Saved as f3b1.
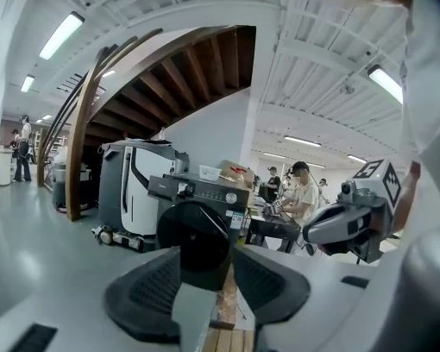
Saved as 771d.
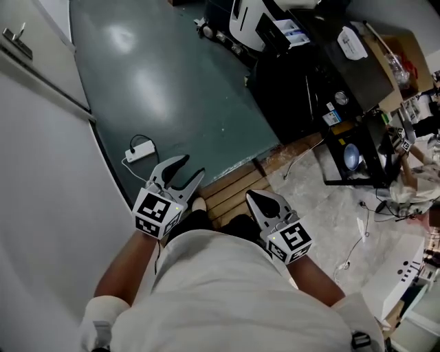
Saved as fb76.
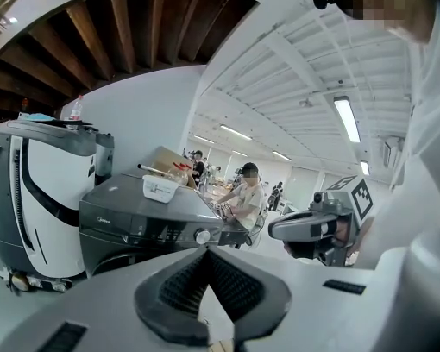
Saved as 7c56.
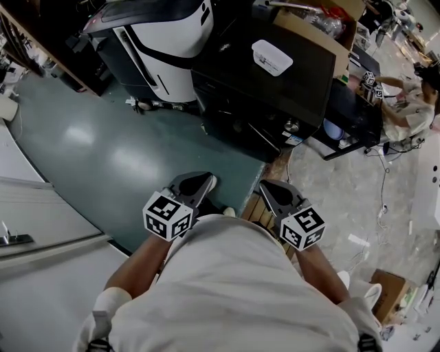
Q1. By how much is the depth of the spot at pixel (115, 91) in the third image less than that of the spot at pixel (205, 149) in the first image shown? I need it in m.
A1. 1.09

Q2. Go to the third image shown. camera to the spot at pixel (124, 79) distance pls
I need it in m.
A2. 1.17

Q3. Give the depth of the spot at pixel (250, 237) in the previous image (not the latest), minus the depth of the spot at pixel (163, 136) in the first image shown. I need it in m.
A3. 0.30

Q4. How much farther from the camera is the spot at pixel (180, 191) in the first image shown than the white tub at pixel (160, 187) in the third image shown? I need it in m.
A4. 0.27

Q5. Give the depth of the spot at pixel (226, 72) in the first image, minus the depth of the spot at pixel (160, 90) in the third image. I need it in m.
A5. 0.22

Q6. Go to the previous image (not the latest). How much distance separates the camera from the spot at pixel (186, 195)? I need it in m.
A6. 0.80

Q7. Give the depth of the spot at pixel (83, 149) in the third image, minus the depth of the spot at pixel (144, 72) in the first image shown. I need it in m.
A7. -0.56

